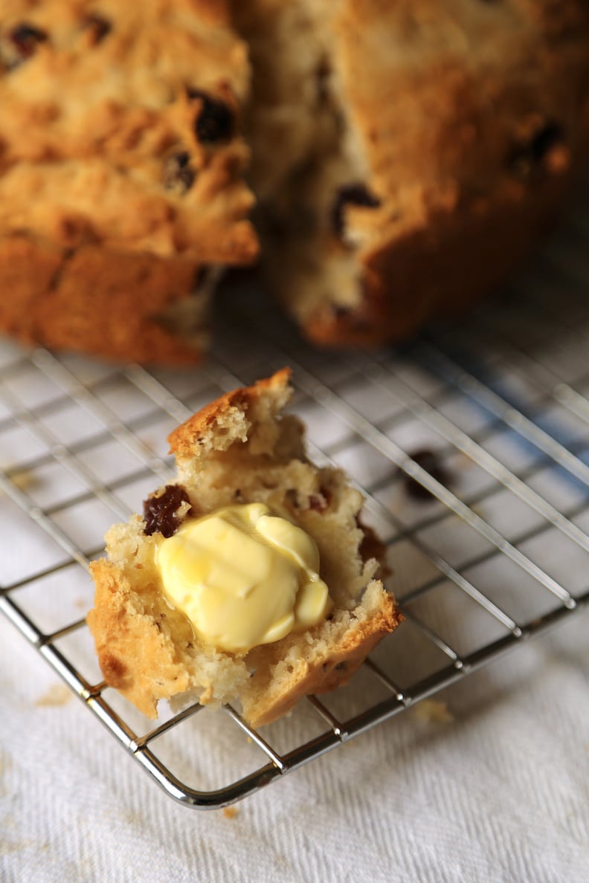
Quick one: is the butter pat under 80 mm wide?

Yes.

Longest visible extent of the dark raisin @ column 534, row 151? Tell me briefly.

Roughly 18 mm.

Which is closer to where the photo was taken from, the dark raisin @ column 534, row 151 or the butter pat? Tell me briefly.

The closer one is the butter pat.

